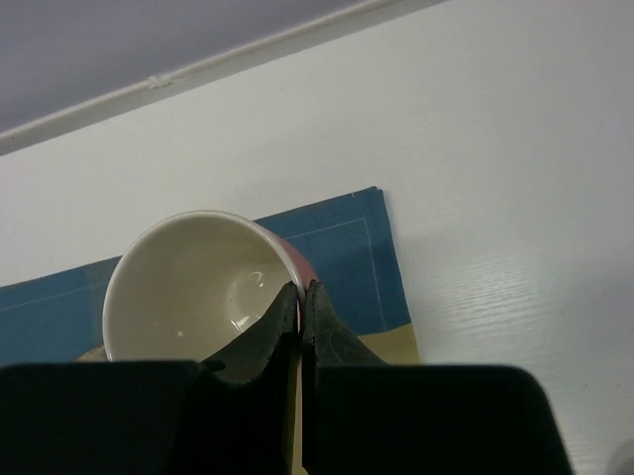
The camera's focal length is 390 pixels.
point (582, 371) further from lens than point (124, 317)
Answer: Yes
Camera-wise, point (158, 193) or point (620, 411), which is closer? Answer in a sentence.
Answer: It's point (620, 411).
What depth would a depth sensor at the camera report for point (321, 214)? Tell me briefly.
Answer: 0.341 m from the camera.
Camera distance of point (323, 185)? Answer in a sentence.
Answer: The camera is 0.348 m from point (323, 185).
